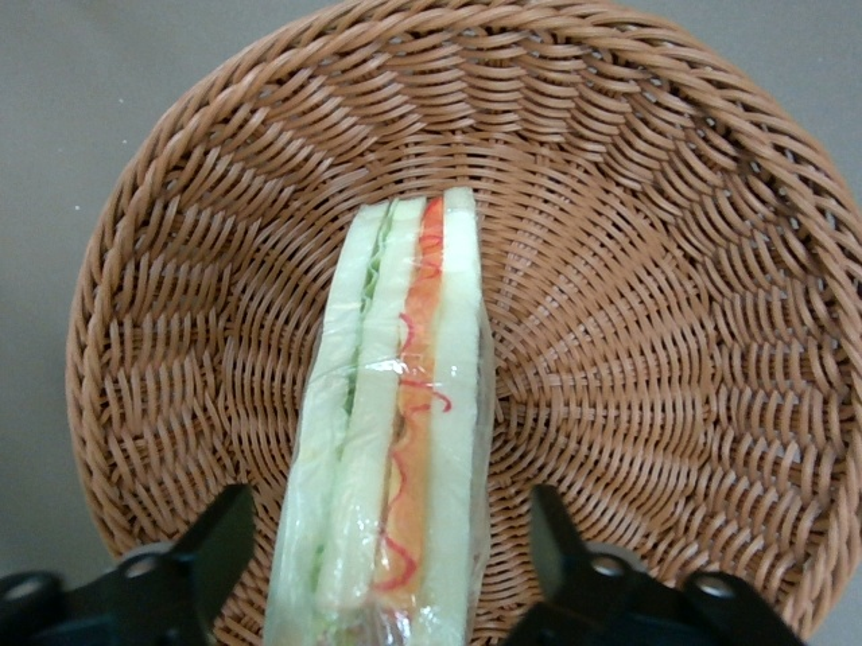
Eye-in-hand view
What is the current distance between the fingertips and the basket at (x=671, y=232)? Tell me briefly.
Close to 14.6 cm.

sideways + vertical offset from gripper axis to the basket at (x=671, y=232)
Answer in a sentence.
Move the gripper 10.6 cm right and 8.3 cm up.

